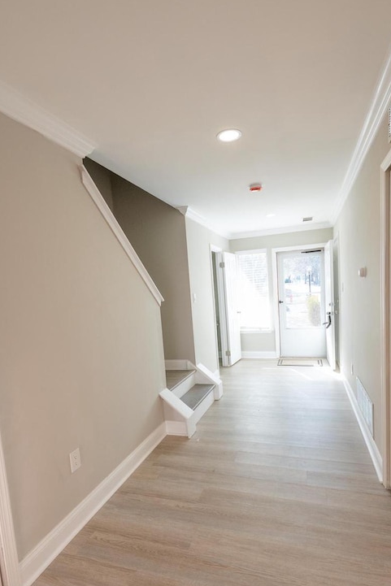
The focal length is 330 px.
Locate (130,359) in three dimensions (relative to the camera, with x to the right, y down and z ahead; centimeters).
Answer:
(-52, 55, 265)

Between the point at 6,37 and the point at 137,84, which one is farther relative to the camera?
the point at 137,84

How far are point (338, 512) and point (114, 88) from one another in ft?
8.63

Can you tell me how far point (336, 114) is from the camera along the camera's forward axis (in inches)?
83.4

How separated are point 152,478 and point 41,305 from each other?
5.06 ft

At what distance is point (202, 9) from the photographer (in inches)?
51.4

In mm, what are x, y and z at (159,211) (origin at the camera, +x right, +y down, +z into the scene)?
(-418, -936, 4035)

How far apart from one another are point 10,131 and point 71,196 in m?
0.46

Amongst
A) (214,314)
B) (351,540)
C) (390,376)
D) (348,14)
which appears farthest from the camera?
(214,314)

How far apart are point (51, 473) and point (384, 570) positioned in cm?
174

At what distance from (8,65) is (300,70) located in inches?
51.8

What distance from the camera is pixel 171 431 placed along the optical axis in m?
3.14

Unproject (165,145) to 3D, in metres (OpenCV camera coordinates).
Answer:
(-0.21, -1.01, 2.40)

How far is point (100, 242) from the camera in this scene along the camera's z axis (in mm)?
2375

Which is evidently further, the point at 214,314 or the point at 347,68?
the point at 214,314

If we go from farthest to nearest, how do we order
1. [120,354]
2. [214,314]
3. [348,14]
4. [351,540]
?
1. [214,314]
2. [120,354]
3. [351,540]
4. [348,14]

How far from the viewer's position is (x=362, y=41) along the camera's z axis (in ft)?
4.97

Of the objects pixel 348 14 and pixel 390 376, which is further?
pixel 390 376

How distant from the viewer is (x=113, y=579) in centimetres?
152

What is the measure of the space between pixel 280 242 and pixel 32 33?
509 cm

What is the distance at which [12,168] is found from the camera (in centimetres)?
173

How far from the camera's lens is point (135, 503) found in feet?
6.95

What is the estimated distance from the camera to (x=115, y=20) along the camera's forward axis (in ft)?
4.37
